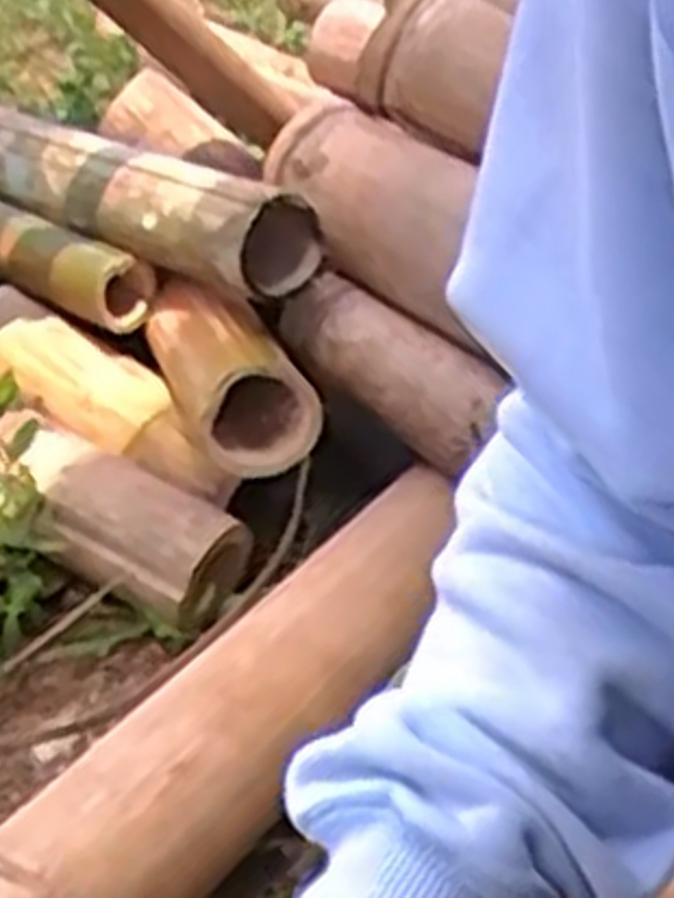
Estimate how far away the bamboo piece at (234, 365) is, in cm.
96.0
